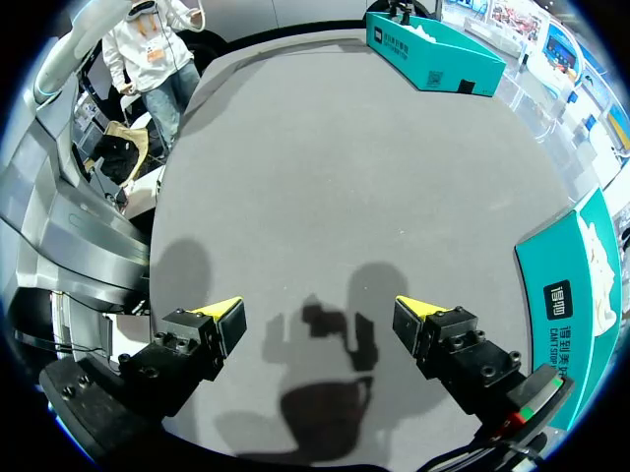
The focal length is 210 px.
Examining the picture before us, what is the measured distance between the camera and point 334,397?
0.623ft

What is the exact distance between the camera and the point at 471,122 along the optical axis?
0.33 metres

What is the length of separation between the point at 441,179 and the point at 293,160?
0.24 meters

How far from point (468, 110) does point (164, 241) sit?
70.5 cm

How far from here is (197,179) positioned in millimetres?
341

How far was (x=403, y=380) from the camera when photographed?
18.8cm

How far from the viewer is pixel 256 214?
29.6 centimetres

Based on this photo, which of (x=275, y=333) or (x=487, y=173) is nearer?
(x=275, y=333)

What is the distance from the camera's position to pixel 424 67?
0.32m

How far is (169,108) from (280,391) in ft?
4.33

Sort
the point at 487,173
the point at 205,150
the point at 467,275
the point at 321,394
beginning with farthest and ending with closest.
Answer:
the point at 205,150 > the point at 487,173 > the point at 467,275 > the point at 321,394

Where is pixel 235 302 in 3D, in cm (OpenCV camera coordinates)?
(-4.5, 4.2, 10.4)

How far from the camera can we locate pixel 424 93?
37.1 centimetres

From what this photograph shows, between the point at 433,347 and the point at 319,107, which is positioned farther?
the point at 319,107

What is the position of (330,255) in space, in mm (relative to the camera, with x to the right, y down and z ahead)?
(17, 35, 261)

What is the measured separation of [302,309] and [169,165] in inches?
16.50

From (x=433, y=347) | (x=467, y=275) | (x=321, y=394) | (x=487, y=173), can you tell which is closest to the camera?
(x=433, y=347)

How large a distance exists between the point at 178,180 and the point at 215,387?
0.38 m

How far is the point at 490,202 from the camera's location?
10.12 inches

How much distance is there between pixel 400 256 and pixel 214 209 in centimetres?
28.7

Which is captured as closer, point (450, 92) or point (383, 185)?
point (383, 185)

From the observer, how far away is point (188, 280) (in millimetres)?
268

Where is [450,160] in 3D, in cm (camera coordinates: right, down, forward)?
(23.0, -11.5, 29.4)
